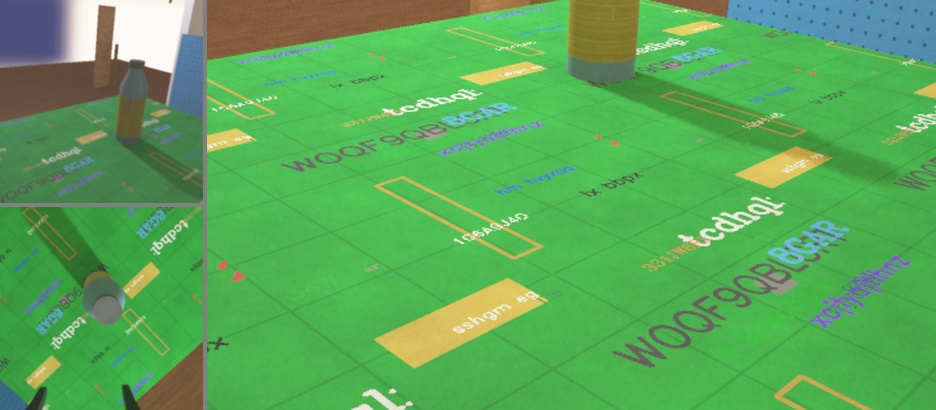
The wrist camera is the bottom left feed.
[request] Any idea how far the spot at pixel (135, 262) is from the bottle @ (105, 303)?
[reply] Around 180 mm.
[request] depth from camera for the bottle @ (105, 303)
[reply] Its depth is about 231 mm.
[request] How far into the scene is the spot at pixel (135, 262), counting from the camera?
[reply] 385 mm, roughly.
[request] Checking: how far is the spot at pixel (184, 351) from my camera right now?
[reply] The depth is 433 mm.
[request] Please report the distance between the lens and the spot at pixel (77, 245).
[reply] The spot at pixel (77, 245) sits about 371 mm away.
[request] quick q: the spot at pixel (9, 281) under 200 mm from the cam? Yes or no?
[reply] No.
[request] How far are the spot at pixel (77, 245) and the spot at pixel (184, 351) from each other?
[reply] Around 274 mm.
